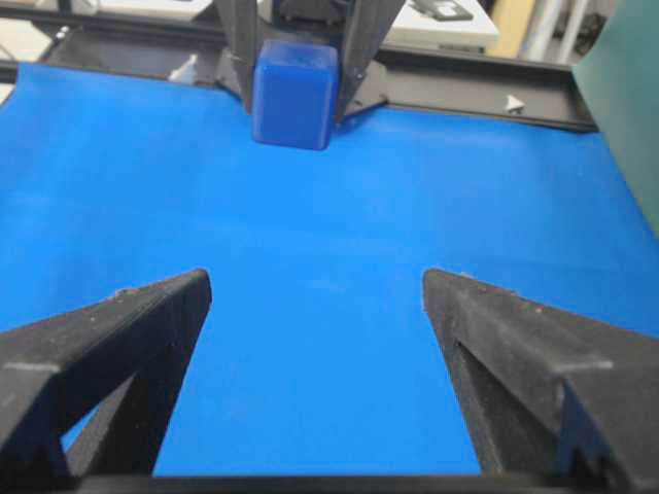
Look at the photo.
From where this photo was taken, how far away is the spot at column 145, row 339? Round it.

The camera is 12 cm from the spot at column 145, row 339.

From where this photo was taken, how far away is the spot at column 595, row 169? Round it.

The camera is 74 cm from the spot at column 595, row 169.

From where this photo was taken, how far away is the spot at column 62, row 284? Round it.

The camera is 51 cm from the spot at column 62, row 284.

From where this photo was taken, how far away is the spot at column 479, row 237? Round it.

The camera is 63 cm from the spot at column 479, row 237.

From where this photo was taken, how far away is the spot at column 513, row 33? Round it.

The camera is 254 cm from the spot at column 513, row 33.

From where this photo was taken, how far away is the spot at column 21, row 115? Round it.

The camera is 67 cm from the spot at column 21, row 115.

